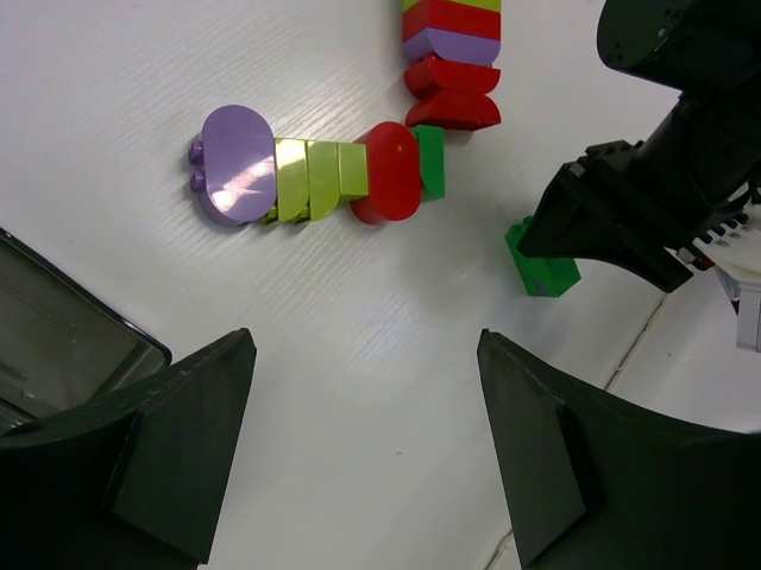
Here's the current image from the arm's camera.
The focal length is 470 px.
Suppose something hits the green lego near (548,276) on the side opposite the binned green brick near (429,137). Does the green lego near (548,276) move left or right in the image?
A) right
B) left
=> B
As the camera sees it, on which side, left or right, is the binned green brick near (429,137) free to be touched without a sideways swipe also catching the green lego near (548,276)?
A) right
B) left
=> B
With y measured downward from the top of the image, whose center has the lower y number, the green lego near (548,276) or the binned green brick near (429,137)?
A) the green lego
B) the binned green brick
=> B
